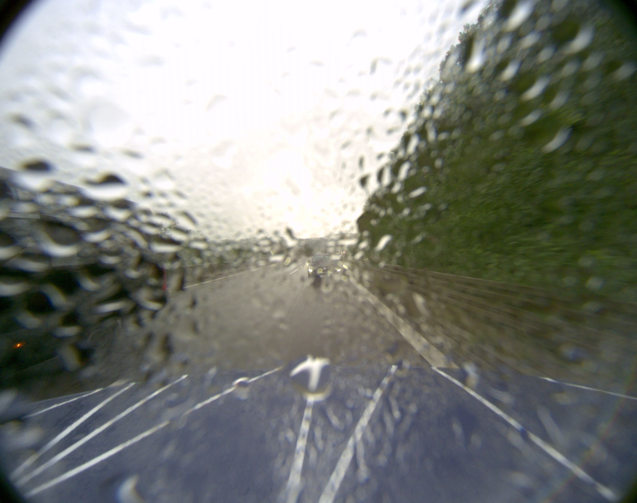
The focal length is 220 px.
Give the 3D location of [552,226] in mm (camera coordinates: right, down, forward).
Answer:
(5630, -655, 5412)

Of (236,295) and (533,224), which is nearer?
(533,224)

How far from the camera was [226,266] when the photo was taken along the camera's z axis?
712 inches

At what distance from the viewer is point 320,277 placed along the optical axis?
42.0ft

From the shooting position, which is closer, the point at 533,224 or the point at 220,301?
the point at 533,224

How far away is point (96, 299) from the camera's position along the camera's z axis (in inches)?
128

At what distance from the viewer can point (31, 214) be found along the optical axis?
2.63m

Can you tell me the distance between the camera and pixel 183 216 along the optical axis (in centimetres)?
2843

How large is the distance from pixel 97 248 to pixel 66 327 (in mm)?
1135

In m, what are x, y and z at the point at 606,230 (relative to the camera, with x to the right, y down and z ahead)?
(5.22, -0.42, 4.07)

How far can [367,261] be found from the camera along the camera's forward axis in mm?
16999

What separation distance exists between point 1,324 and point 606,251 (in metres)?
8.65

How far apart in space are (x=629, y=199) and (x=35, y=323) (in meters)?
9.30

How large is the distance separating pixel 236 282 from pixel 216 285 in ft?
5.60

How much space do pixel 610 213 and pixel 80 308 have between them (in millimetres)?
8542

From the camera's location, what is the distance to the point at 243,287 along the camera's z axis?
10.9 metres

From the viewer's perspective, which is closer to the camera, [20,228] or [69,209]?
[20,228]

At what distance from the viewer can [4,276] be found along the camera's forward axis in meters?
2.35

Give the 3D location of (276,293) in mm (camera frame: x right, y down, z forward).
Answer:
(-1775, 1618, 9184)

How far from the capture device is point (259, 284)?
11990mm

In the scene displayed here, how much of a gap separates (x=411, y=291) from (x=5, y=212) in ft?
26.4

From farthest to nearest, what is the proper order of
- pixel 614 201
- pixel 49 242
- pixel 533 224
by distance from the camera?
1. pixel 533 224
2. pixel 614 201
3. pixel 49 242

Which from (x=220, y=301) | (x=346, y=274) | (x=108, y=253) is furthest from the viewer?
(x=346, y=274)
